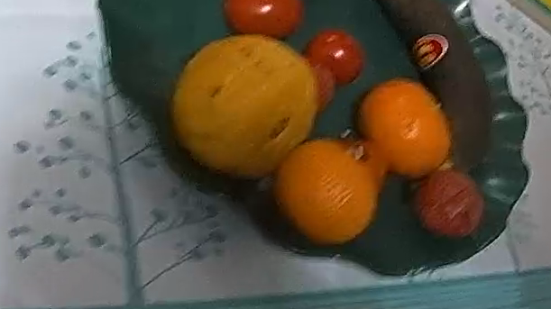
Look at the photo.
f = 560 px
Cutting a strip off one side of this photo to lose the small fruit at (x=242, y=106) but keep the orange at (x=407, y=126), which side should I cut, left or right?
left
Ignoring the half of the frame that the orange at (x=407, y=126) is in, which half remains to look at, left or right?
left
